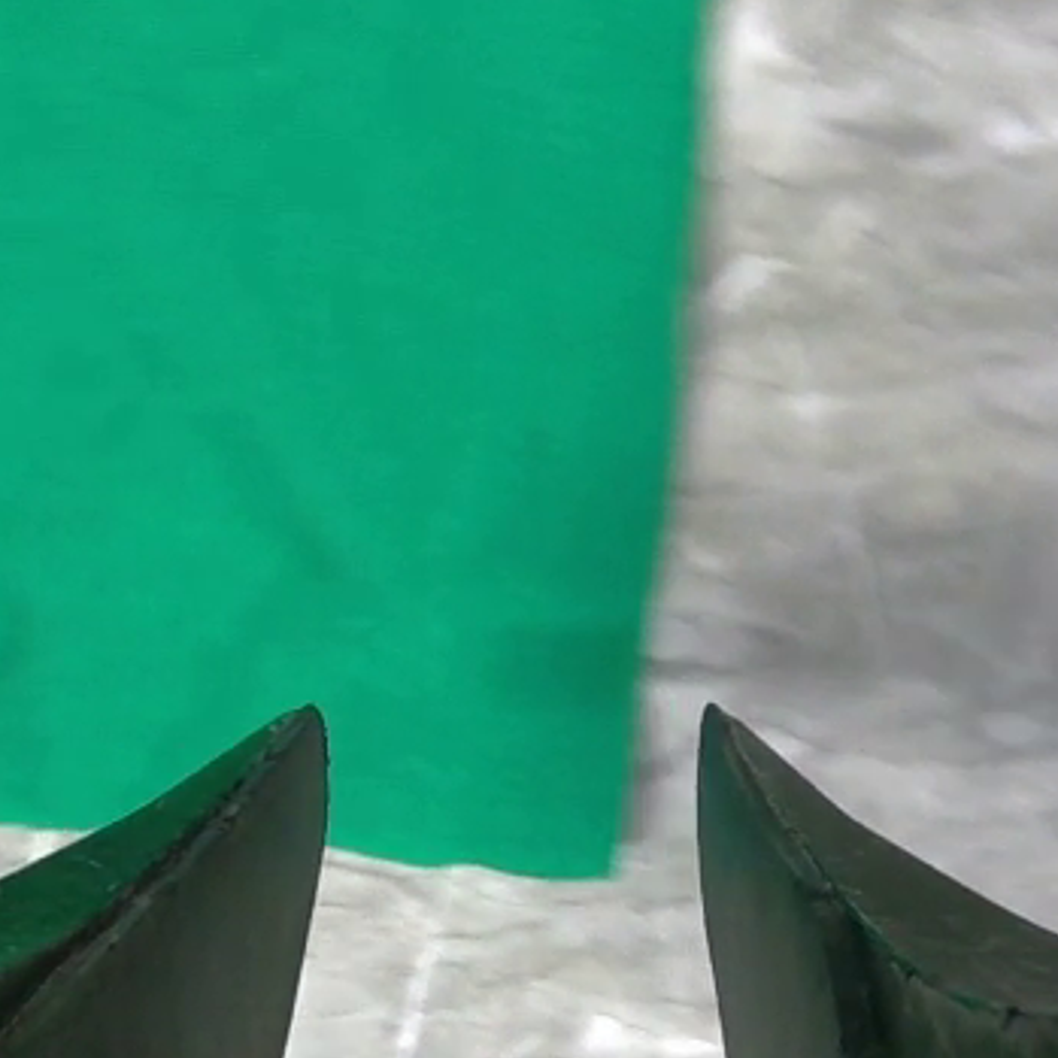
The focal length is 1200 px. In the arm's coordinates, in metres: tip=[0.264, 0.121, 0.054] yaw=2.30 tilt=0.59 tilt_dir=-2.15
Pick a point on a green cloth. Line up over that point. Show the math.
Green cloth: pixel (116, 298)
Going straight down, the gripper lands at: (567, 628)
Gap right in the image ≈ -0.071 m
Gap up in the image ≈ 0.051 m
Image right, in the arm's axes = (cos(yaw), sin(yaw)) = (cos(2.30), sin(2.30)) = (-0.666, 0.746)
Image up, in the arm's axes = (-sin(yaw), cos(yaw)) = (-0.746, -0.666)
Move = gap right × image right + gap up × image up = -0.071 × (-0.666, 0.746) + 0.051 × (-0.746, -0.666) = (0.009, -0.087) m
Goal = tip + move = (0.264, 0.121) + (0.009, -0.087) = (0.273, 0.034) m
Distance to move = √(0.009² + (-0.087)²) = 0.087 m
Lined up to begin with (within 0.02 m)? 0.087 ≥ 0.02, so no
